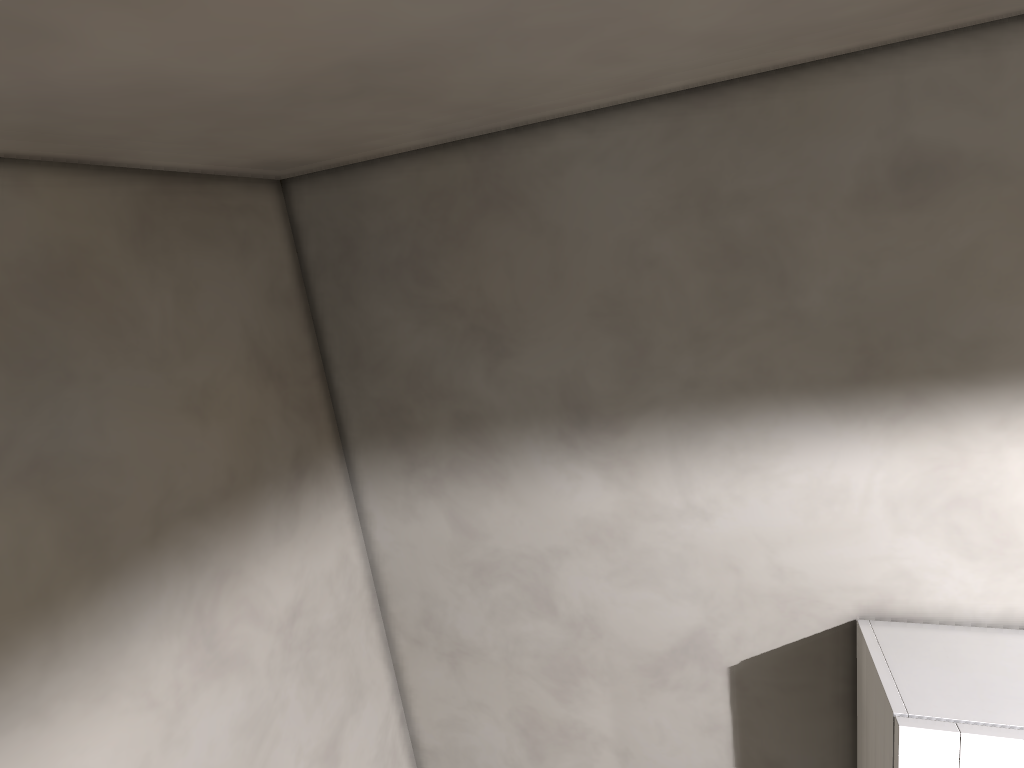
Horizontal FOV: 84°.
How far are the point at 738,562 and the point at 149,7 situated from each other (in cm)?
106.1

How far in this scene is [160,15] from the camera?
0.377 m

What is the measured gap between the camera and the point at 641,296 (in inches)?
36.83

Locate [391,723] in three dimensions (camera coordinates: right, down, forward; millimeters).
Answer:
(-277, 781, 1313)

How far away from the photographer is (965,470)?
86.2cm

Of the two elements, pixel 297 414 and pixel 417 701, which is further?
pixel 417 701

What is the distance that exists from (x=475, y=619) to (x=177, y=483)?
671mm

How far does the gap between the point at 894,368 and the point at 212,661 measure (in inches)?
44.08

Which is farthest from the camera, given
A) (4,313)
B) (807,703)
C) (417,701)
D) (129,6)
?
(417,701)

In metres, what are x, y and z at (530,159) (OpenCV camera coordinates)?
(0.030, -0.365, 0.929)

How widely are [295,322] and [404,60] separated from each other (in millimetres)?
667

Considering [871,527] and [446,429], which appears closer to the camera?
[871,527]

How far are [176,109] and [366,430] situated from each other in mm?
707

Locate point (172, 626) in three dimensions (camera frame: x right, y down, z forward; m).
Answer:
(-0.481, 0.344, 0.810)

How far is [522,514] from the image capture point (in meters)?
1.117

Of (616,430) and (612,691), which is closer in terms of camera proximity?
(616,430)

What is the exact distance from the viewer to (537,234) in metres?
0.959

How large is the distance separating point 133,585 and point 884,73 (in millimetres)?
1211

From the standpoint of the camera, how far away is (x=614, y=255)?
3.053ft

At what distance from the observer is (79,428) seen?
70.8 centimetres

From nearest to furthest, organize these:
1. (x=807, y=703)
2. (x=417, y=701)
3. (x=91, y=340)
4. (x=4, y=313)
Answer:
(x=4, y=313) → (x=91, y=340) → (x=807, y=703) → (x=417, y=701)

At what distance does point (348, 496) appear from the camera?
3.984ft

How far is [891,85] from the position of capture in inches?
30.03
